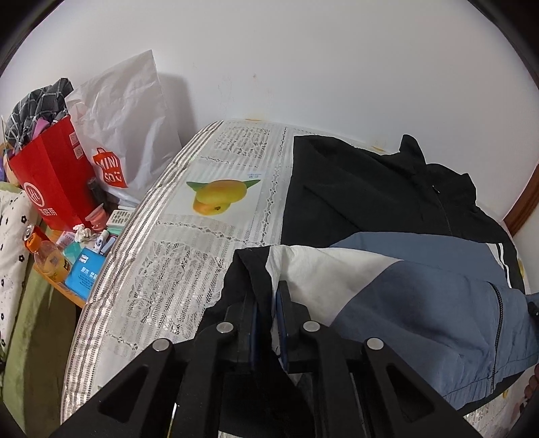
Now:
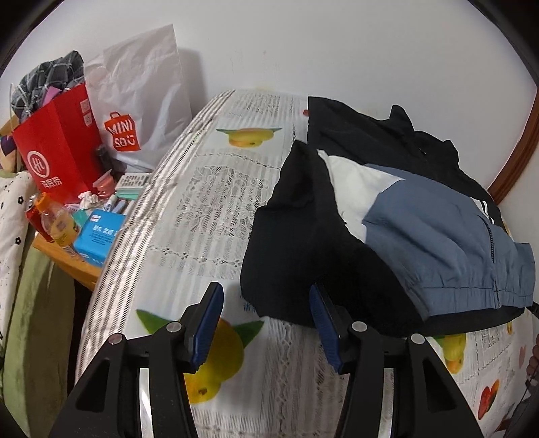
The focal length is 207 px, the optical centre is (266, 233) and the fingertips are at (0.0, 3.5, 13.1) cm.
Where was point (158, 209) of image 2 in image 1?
[115, 289]
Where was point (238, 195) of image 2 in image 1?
[191, 282]
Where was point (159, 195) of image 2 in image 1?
[117, 272]
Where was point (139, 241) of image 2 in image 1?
[99, 323]
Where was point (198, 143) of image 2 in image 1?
[164, 202]
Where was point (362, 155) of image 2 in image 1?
[355, 217]
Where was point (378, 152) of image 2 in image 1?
[378, 207]
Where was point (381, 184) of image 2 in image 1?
[362, 278]
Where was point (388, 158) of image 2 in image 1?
[390, 216]
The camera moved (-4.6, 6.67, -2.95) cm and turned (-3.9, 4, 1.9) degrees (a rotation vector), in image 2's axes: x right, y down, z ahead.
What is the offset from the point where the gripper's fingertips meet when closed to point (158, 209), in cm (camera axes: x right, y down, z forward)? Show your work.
In image 1: (115, 289)
Lens distortion: too large to triangulate
Depth by eye ≈ 16.7 cm
Right of the camera ≈ -9.7 cm
Down from the camera ≈ -2.2 cm
From the fingertips = (right, down, depth) - fingertips = (-9.7, -2.2, 16.7) - (0.0, 3.5, 13.1) = (-9.7, -5.7, 3.6) cm
Between the fingers? no
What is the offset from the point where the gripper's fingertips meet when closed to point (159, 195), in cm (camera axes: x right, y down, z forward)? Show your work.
In image 1: (117, 272)
Lens distortion: too large to triangulate
Depth by eye ≈ 17.6 cm
Right of the camera ≈ -10.2 cm
Down from the camera ≈ -3.6 cm
From the fingertips = (right, down, depth) - fingertips = (-10.2, -3.6, 17.6) - (0.0, 3.5, 13.1) = (-10.2, -7.1, 4.5) cm
Between the fingers? no
